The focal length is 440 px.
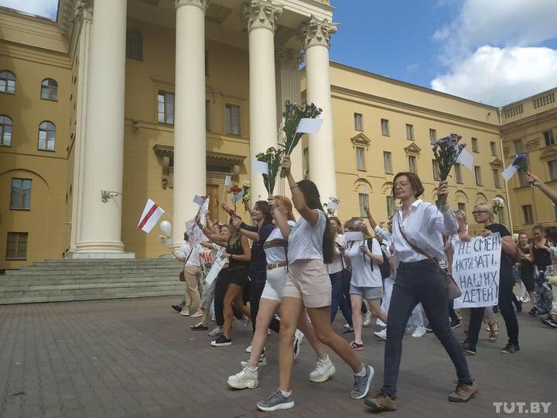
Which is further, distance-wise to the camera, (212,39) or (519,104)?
(519,104)

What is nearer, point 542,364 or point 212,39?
point 542,364

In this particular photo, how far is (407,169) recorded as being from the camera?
36.8 metres

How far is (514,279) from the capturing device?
6.59m

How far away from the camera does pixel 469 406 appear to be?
386 centimetres

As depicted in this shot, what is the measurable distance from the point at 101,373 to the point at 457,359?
397 centimetres

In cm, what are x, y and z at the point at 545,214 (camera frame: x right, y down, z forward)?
(2501, 47, 4138)

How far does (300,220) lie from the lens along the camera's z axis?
4.32m

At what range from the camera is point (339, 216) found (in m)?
32.7

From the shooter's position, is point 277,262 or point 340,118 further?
point 340,118

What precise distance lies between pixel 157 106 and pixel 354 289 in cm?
2236

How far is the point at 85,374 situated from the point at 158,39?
25.8 metres

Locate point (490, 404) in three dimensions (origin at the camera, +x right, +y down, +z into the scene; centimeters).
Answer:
(188, 174, 393)

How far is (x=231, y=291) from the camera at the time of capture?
693 cm

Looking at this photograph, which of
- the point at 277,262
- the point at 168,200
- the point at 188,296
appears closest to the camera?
the point at 277,262

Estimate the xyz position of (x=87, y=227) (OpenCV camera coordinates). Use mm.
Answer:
(-8088, 768, 18625)

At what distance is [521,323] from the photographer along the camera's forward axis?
9.23m

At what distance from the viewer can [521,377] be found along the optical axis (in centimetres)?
487

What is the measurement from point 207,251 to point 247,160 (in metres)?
18.8

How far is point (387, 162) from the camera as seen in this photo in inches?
1473

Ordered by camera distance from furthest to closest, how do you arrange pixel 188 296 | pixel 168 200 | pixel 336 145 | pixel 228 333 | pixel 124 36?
pixel 336 145 → pixel 168 200 → pixel 124 36 → pixel 188 296 → pixel 228 333

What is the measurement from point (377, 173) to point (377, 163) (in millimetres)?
886

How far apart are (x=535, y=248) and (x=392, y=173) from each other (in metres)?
27.6
